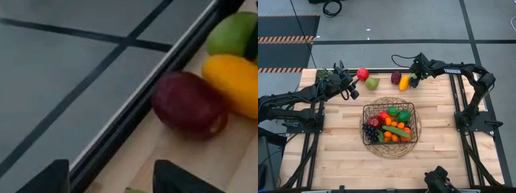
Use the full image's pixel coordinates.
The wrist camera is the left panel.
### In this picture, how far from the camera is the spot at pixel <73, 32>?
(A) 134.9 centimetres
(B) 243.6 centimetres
B

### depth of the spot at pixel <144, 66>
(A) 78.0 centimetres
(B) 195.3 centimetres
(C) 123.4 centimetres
B

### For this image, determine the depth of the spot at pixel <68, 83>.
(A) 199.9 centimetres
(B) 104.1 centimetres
A

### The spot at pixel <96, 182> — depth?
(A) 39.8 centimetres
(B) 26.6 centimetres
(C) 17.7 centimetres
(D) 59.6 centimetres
A

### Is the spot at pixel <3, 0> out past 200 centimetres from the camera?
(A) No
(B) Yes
B

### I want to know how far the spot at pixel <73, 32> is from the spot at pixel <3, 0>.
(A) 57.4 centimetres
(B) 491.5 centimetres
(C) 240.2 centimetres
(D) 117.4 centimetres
D

